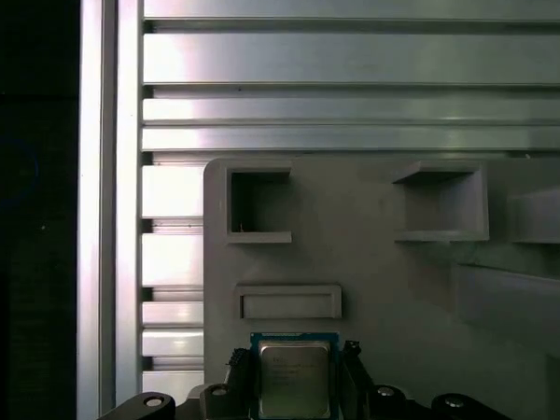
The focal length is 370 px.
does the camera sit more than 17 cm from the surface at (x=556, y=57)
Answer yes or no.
Yes
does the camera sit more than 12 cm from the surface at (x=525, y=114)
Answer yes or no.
Yes
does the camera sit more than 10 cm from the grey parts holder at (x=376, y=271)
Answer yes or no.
Yes
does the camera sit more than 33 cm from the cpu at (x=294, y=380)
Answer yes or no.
No
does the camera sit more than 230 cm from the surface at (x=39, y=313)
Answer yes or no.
No
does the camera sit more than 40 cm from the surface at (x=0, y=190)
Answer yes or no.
Yes
